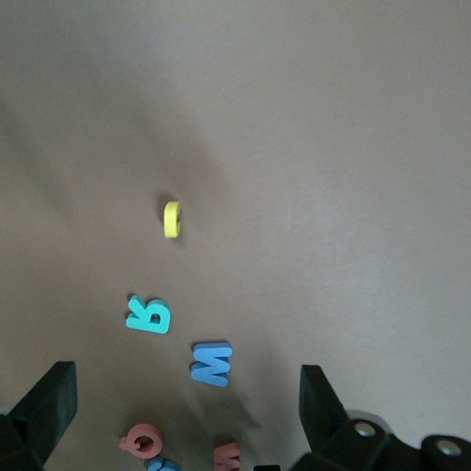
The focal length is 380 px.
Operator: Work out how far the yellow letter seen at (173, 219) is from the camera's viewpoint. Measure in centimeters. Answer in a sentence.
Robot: The distance from the camera to the yellow letter seen at (173, 219) is 26.4 cm.
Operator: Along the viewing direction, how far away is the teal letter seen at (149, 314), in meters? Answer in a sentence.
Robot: The teal letter seen at (149, 314) is at a depth of 0.300 m.
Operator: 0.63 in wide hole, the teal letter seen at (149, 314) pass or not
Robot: no
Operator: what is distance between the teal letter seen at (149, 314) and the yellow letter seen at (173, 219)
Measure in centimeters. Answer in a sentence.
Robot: The distance from the teal letter seen at (149, 314) to the yellow letter seen at (173, 219) is 8.5 cm.
